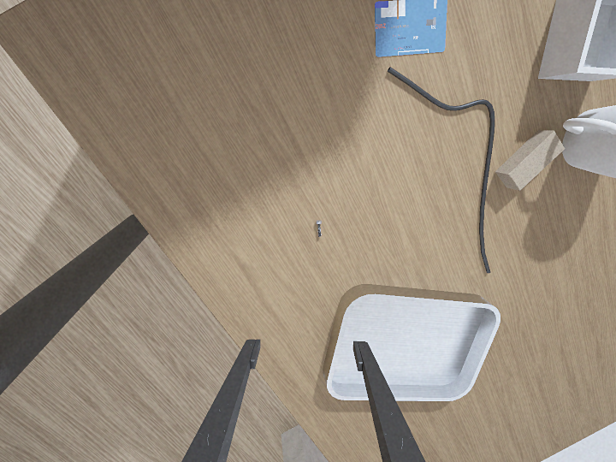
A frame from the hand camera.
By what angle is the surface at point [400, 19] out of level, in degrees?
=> 0 deg
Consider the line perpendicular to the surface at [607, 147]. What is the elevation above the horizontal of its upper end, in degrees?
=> 3 deg
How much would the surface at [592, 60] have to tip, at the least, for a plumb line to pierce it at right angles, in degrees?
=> 1 deg
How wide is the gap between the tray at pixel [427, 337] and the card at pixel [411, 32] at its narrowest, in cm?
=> 29.6 centimetres
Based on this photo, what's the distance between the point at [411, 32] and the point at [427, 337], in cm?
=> 43.6 centimetres
